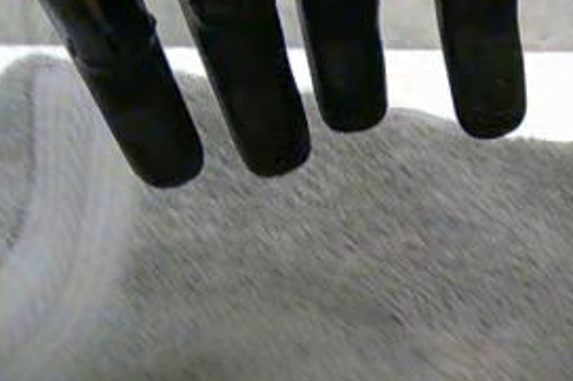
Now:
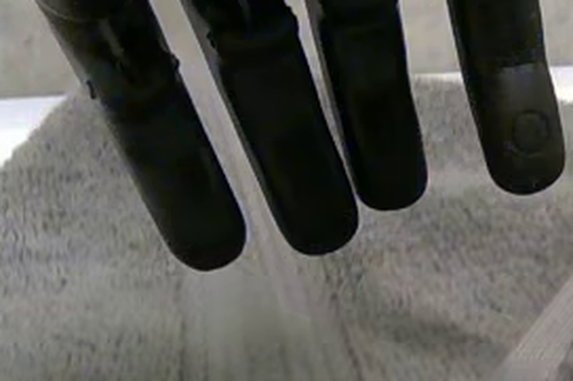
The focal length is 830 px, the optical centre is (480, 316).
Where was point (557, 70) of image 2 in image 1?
hidden
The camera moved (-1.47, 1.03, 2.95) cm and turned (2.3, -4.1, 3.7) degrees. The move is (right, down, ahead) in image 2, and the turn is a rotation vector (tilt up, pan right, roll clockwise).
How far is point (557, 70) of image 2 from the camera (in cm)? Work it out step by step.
Match in image 1: hidden, so can't triangulate
Estimated depth ≈ 82.6 cm
